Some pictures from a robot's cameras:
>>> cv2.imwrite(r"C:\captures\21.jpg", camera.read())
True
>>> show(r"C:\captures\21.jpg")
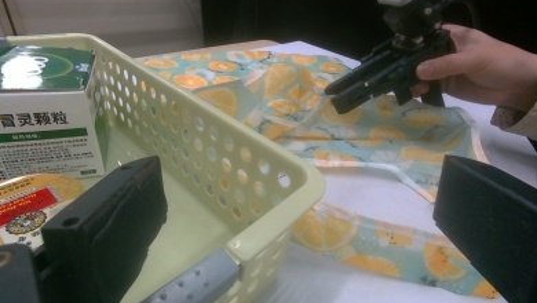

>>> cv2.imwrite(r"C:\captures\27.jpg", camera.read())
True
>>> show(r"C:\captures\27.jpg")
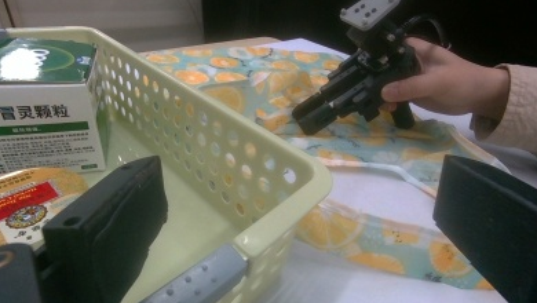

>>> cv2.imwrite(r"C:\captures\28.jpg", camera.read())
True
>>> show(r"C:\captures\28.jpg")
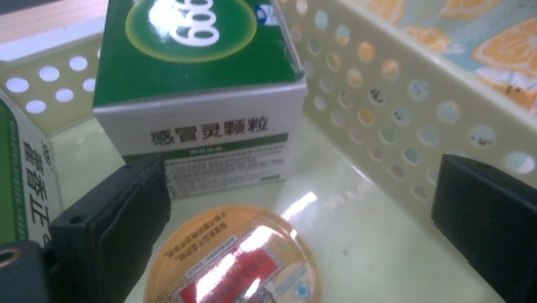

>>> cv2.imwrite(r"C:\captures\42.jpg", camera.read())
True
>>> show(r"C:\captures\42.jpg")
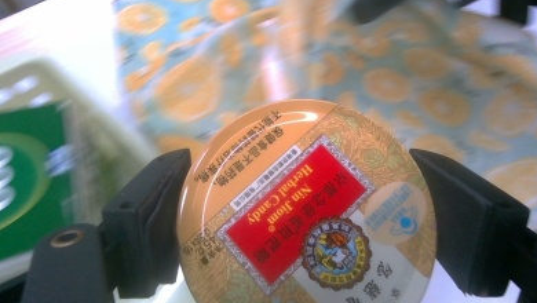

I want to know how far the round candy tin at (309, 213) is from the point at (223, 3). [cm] 33.5 centimetres
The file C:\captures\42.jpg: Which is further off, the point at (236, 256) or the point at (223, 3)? the point at (223, 3)
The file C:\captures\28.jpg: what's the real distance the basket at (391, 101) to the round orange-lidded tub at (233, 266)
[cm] 10.3 centimetres
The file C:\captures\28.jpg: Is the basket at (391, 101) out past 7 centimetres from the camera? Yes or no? yes
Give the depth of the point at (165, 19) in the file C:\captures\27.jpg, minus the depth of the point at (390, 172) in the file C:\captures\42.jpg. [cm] 155.0 centimetres
